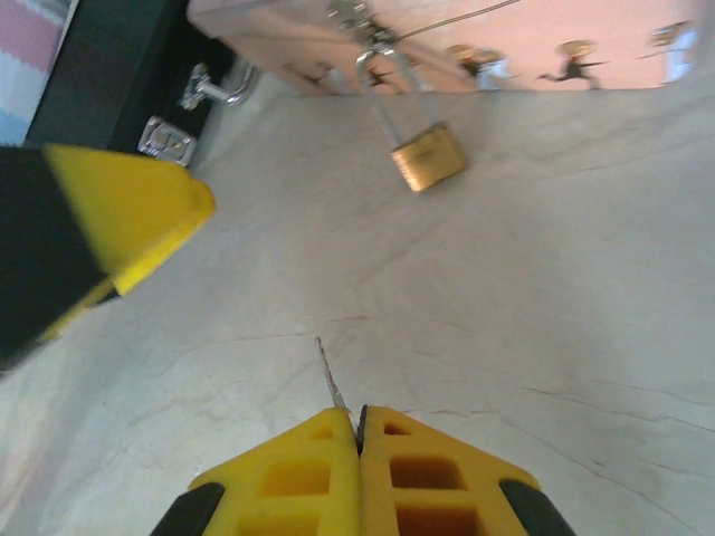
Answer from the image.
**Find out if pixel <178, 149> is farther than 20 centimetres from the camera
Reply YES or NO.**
YES

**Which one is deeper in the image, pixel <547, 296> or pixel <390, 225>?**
pixel <390, 225>

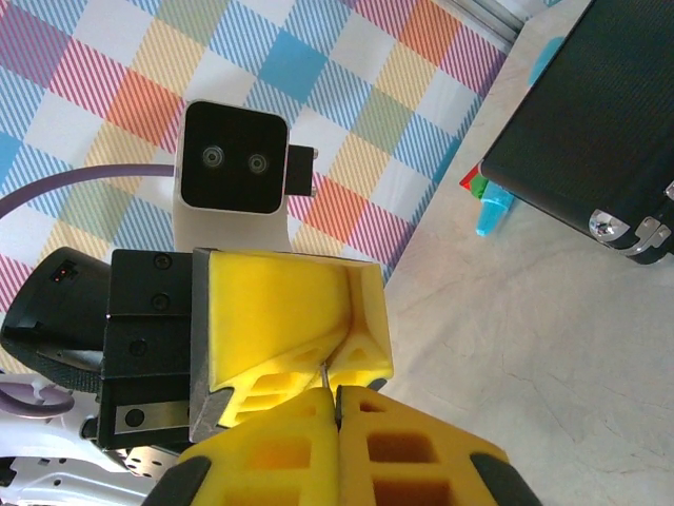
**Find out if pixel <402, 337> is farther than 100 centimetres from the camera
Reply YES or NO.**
NO

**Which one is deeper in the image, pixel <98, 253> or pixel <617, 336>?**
pixel <98, 253>

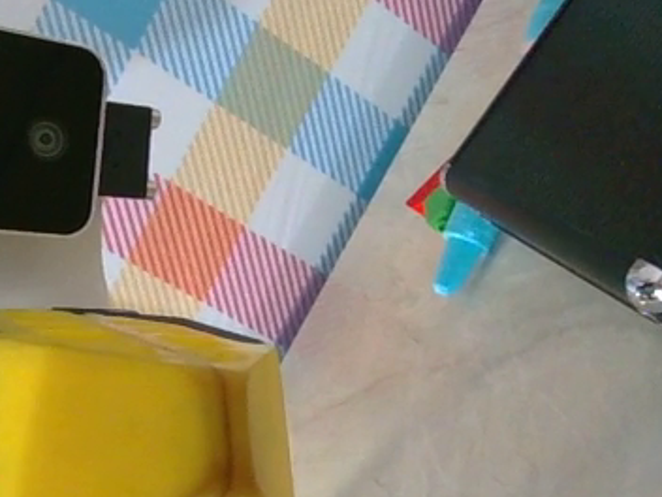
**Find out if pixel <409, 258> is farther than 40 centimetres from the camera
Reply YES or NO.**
YES

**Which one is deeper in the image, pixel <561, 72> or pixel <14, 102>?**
pixel <561, 72>

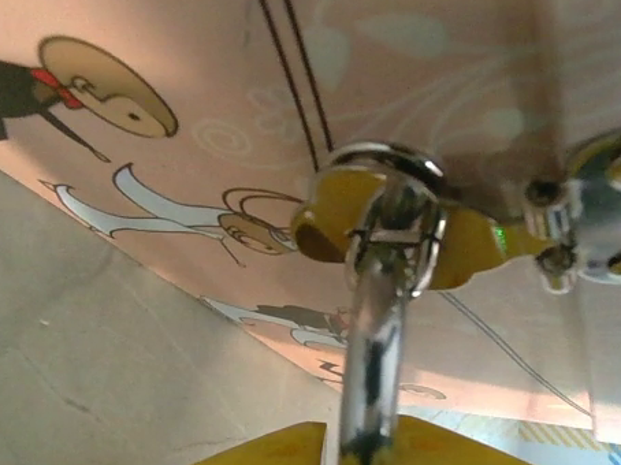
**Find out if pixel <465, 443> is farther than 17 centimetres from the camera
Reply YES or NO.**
NO

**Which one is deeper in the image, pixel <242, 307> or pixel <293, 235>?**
pixel <242, 307>

